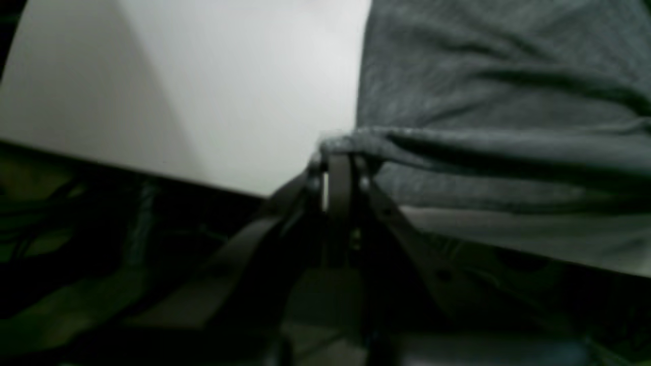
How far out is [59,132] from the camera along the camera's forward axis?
199 millimetres

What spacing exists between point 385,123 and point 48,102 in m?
0.250

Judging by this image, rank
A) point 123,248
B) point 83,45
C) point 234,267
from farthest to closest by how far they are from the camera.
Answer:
point 123,248, point 83,45, point 234,267

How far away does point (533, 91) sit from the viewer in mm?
229

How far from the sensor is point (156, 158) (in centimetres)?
20.6

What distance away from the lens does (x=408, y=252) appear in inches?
2.76

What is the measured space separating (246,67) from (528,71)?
8.82 inches

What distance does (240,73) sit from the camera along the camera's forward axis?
0.208 meters

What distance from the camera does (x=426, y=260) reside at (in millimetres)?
67

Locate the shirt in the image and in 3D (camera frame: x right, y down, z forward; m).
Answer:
(508, 102), at (0.148, -0.069, 0.228)

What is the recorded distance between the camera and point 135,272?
2.614ft

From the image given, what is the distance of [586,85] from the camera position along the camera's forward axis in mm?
229

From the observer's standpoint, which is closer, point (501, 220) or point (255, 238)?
point (255, 238)

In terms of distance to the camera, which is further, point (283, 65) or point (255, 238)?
point (283, 65)

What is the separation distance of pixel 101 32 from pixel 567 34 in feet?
1.200

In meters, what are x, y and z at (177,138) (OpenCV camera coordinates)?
(-0.115, -0.036, 0.207)

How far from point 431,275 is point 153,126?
220 millimetres

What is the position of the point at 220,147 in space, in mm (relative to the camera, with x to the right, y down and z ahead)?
(-83, -29, 210)
